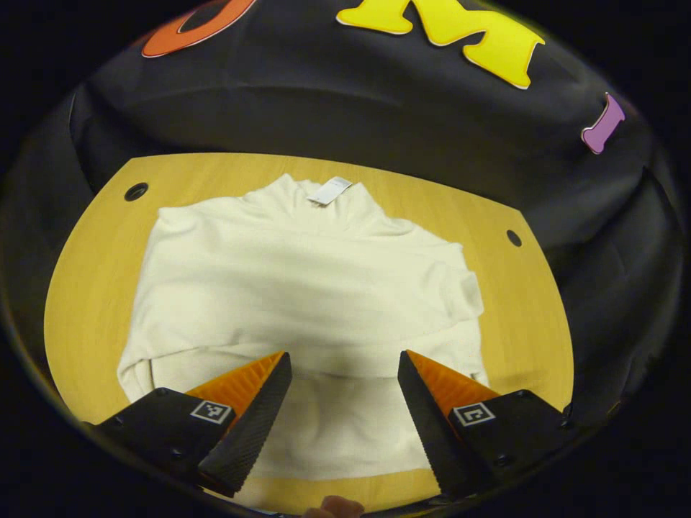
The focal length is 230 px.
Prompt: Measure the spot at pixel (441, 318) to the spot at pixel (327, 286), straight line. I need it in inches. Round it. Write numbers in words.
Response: Six inches.

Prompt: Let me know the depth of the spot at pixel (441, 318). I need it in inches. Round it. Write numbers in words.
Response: Ten inches.

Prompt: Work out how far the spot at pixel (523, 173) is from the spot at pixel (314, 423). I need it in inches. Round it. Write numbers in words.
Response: Twenty-three inches.

